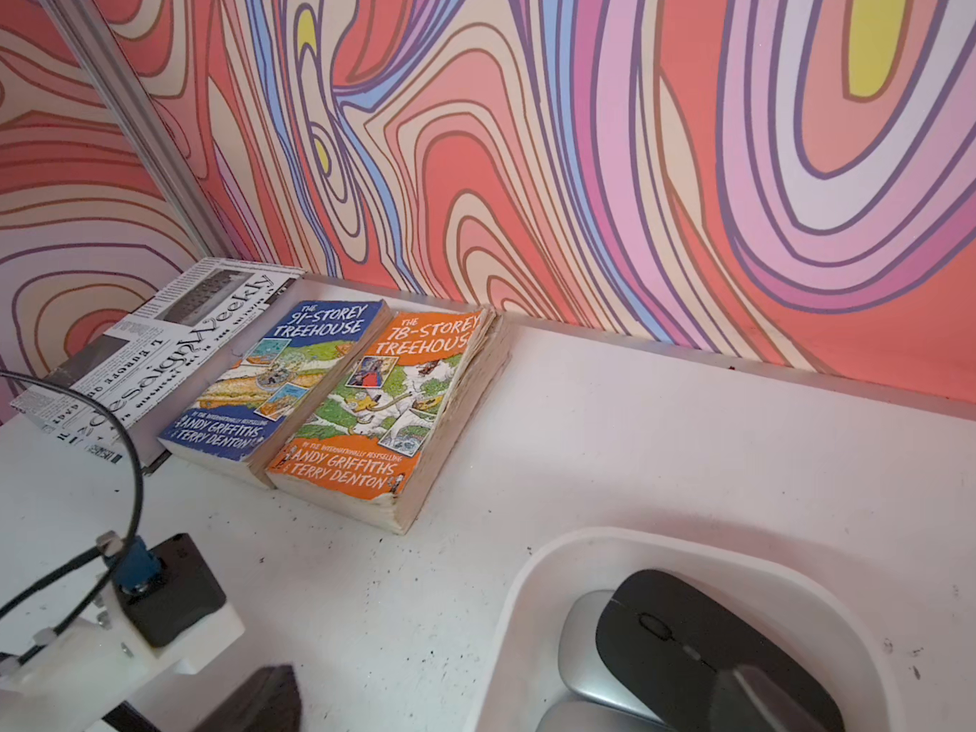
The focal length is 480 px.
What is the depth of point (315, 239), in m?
0.619
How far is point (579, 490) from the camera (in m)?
0.350
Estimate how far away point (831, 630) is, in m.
0.216
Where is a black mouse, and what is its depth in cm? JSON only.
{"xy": [669, 636], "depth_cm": 22.7}
